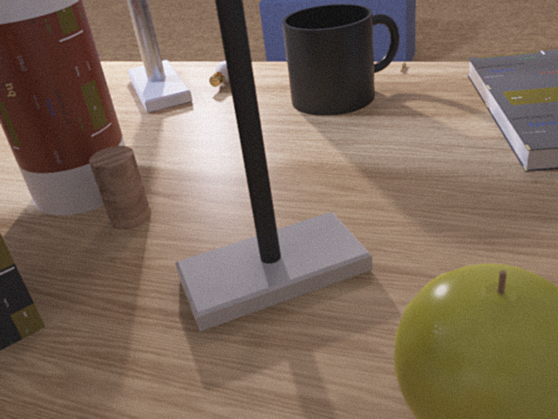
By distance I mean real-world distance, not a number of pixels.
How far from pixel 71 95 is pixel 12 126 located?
2.03 inches

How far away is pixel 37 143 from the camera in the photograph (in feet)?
1.416

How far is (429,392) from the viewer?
22.2 centimetres

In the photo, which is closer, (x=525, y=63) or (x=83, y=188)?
(x=83, y=188)

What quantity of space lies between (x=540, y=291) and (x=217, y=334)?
18.1 centimetres

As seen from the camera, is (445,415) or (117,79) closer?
(445,415)

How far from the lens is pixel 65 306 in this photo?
14.58 inches

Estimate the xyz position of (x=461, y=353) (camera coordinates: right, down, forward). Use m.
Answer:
(0.069, 0.054, 0.214)

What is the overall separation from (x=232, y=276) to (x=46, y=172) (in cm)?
19.3

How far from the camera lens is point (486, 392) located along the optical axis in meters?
0.208

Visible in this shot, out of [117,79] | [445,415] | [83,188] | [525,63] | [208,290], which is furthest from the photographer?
[117,79]

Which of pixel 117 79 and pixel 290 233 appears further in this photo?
pixel 117 79

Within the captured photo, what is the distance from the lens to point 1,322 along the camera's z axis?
336 mm

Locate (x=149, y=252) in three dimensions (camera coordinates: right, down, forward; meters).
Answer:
(-0.093, 0.031, 0.409)

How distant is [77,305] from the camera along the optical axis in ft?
1.215

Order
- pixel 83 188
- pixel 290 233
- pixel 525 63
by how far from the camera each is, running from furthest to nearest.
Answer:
1. pixel 525 63
2. pixel 83 188
3. pixel 290 233

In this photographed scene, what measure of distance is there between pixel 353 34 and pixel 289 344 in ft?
1.058

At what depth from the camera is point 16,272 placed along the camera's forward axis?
0.330m

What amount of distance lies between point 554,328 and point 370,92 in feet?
1.299

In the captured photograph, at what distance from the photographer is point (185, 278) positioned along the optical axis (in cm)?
35.6

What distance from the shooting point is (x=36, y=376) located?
322 mm

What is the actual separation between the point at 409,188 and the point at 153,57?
0.361 m

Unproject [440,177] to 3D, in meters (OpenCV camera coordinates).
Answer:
(0.127, -0.025, 0.446)
